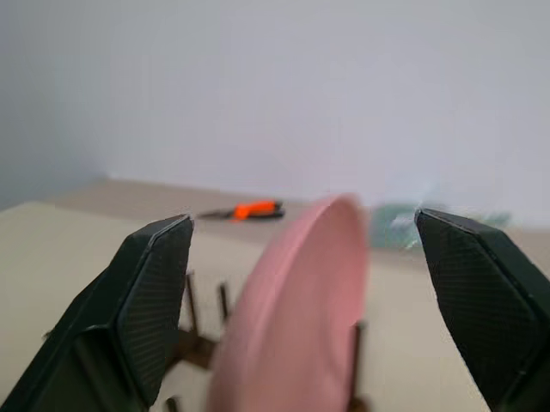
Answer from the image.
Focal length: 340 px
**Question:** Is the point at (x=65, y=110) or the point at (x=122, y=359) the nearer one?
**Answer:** Pretty sure it's the point at (x=122, y=359).

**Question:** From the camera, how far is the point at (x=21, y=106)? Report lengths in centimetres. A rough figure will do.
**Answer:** I'd estimate 88 centimetres.

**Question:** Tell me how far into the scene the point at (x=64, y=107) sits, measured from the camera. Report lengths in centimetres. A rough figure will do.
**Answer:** 84 centimetres from the camera.

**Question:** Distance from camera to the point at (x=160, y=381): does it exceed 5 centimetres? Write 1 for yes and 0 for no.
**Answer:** 1

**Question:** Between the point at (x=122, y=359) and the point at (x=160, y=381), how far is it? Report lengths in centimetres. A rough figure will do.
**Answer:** Straight line: 2 centimetres.

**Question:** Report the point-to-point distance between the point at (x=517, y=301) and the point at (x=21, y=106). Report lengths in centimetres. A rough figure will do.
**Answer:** My estimate is 111 centimetres.

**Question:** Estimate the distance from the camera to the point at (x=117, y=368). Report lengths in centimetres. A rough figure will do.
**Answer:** About 6 centimetres.

